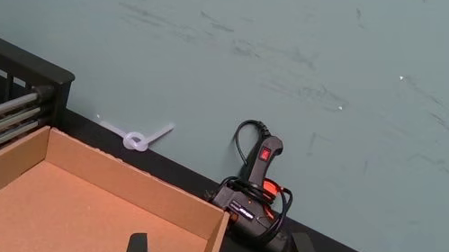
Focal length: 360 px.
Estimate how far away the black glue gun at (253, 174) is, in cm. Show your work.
True span ≈ 13.3 cm
Endpoints: (248, 243), (257, 120)
Span in the image = sqrt((257 - 248)^2 + (243 - 120)^2) = 123 px
Depth = focal length * true span / span in the image = 360 * 13.3 / 123 = 38.9 cm
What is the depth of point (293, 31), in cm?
35.3
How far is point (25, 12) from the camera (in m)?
0.447
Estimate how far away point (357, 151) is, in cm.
37.9
